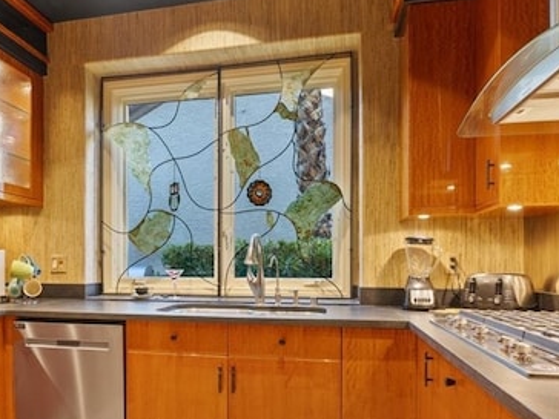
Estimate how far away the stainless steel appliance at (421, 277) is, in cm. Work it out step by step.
Endpoints: (421, 235), (420, 310)
Real size ≈ 36.9 cm
Apparent size = √((421 - 420)² + (310 - 235)²) = 75 px
Focal length ≈ 490 px
Depth = focal length × real size / apparent size = 490 × 36.9 / 75 = 241.1 cm
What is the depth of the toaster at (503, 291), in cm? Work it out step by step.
Endpoints: (462, 292), (535, 292)
Real size ≈ 33.5 cm
Apparent size = 535 - 462 = 73 px
Depth = focal length × real size / apparent size = 490 × 33.5 / 73 = 224.9 cm
